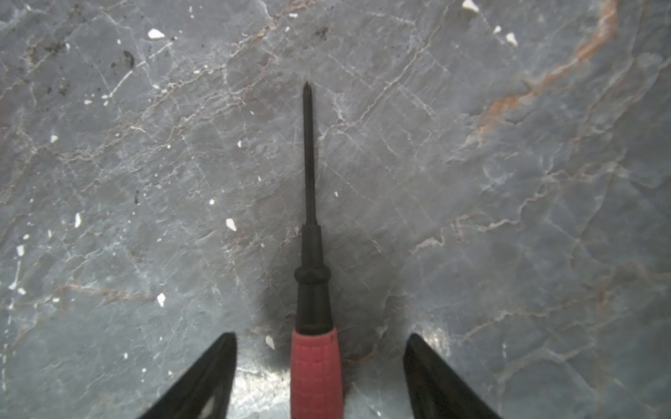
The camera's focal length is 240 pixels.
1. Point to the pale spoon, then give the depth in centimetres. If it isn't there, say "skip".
skip
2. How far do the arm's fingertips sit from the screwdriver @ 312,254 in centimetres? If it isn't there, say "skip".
3.3 centimeters away.
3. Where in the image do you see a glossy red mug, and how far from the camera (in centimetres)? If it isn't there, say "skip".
skip
